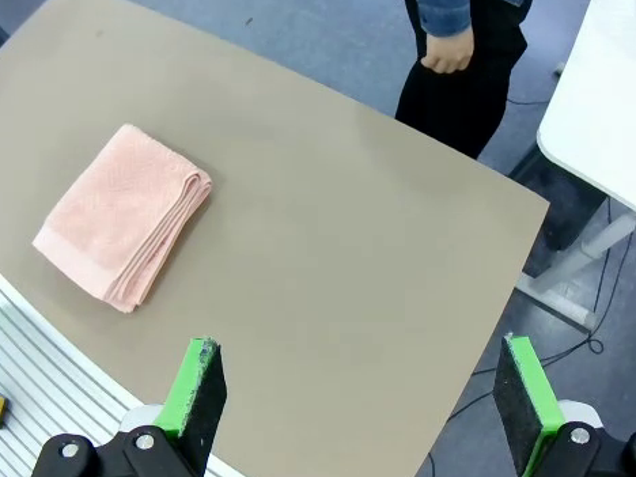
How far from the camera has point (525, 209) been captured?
0.742 metres

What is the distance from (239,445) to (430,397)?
0.276 meters

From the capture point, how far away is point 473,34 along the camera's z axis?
0.871 meters

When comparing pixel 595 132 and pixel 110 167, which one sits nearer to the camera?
pixel 110 167

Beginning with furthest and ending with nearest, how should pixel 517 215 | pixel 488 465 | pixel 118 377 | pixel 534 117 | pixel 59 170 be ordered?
pixel 534 117 → pixel 488 465 → pixel 59 170 → pixel 517 215 → pixel 118 377

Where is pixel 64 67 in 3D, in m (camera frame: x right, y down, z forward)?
(-0.536, -0.352, 0.892)

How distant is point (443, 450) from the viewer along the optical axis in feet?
4.900

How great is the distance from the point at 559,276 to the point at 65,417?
4.358ft

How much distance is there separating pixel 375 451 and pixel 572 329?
1260mm

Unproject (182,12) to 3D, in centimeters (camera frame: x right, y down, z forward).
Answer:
(-64.5, -104.9, 207.5)

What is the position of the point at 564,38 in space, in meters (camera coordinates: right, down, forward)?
(1.140, -0.924, 1.944)

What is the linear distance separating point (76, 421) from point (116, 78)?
0.658 m

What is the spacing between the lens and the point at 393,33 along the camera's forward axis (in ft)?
6.458

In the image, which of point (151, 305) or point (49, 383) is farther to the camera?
point (49, 383)

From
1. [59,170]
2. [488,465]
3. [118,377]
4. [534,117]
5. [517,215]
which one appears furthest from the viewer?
[534,117]

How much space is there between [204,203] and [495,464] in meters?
1.324

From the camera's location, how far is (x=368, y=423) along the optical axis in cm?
64.8

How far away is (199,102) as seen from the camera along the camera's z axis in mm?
836

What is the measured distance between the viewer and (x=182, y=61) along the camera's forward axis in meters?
0.872

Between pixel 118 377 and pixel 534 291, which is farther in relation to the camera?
pixel 534 291

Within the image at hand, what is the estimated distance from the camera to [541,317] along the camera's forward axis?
5.278ft

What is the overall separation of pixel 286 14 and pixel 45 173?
1.550 m

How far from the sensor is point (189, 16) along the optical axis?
2.062 m
